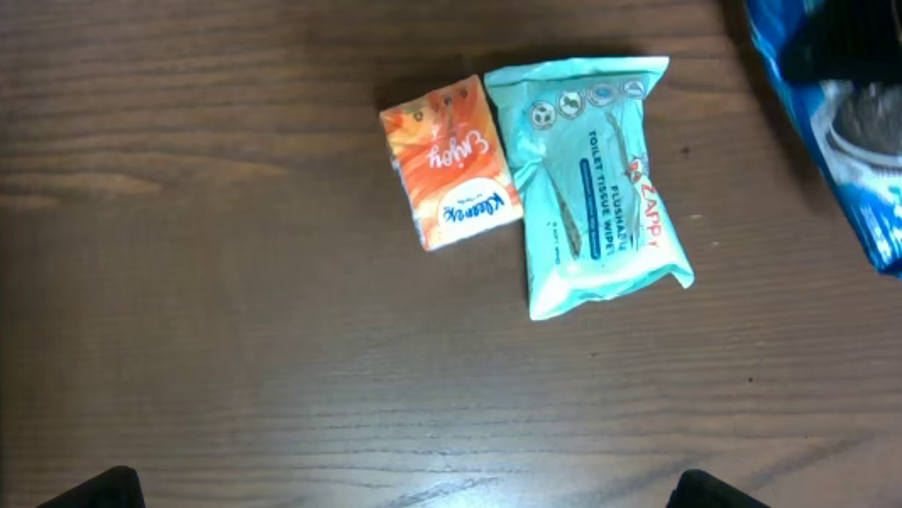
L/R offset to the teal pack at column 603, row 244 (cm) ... 9.5 right
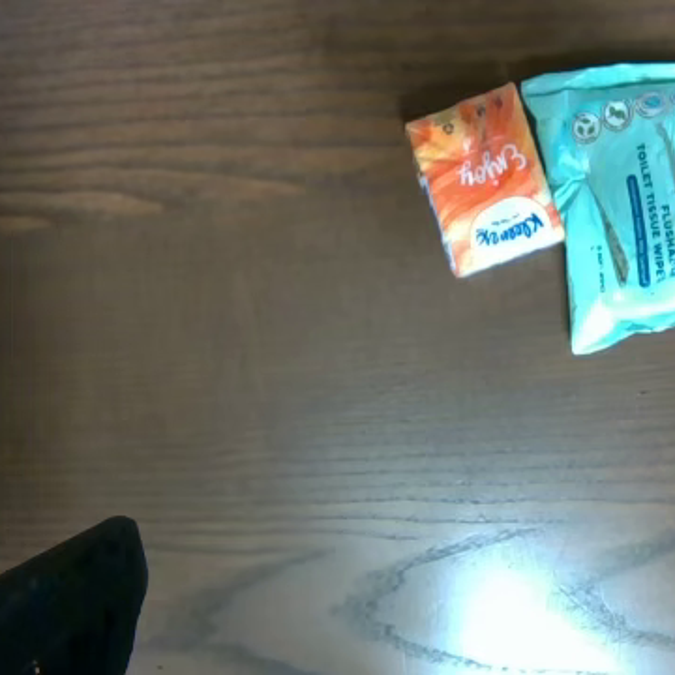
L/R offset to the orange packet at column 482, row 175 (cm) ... 2.3 right
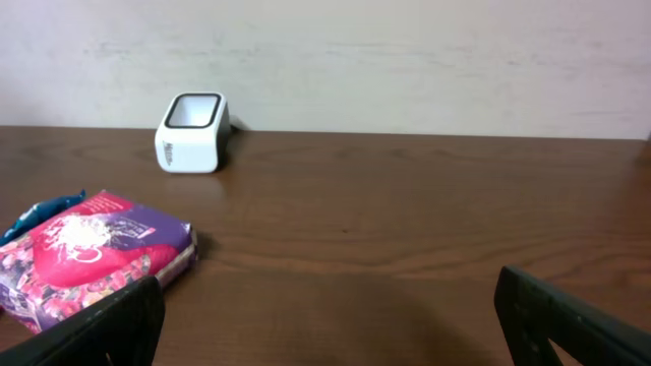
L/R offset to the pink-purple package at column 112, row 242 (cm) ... 17.2 left
